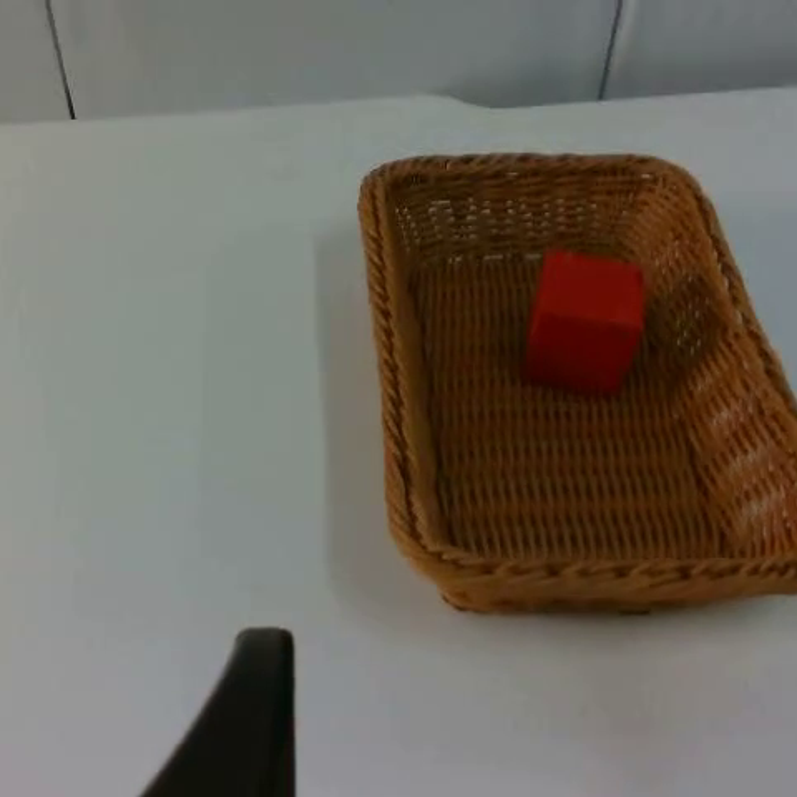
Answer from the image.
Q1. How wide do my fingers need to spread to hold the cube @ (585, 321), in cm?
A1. 5.3 centimeters

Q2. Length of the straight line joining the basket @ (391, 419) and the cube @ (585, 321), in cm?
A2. 11.7 centimeters

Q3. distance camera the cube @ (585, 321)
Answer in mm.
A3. 496 millimeters

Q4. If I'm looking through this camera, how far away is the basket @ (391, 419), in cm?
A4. 45.4 centimeters

